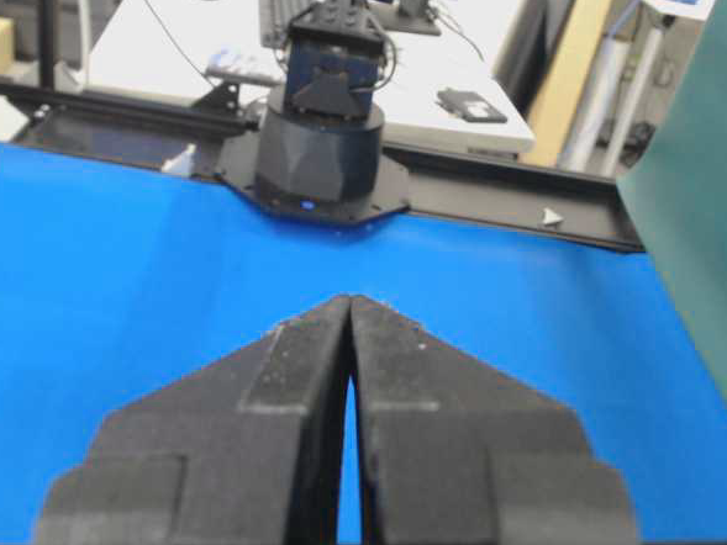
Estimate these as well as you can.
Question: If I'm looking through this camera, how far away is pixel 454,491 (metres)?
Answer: around 0.078m

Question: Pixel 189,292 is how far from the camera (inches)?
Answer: around 25.6in

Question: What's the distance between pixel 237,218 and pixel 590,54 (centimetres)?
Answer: around 189.6cm

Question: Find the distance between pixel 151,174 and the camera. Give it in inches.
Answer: around 31.2in

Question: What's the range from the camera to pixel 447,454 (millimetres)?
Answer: around 80mm

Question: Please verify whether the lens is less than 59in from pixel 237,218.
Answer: yep

